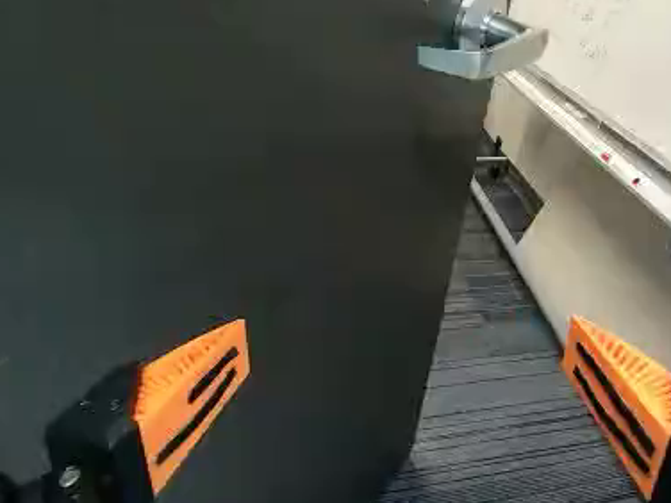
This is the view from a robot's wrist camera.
The 3D distance between the silver lever handle seen at (497,54) and pixel (659,173) comes to 73.4 cm.
In camera coordinates, pixel (659,173) has a depth of 80.2 cm.
Pixel (382,181) is at a depth of 42.1 cm.
The silver lever handle seen at (497,54) has a depth from the camera of 32.2 cm.
Looking through the camera, pixel (536,348) is about 130.5 cm away.
From the camera's viewpoint, the farther of pixel (557,286) and pixel (568,462) is pixel (557,286).
In the comparison between pixel (65,461) and pixel (223,350), the closer to the camera is pixel (65,461).
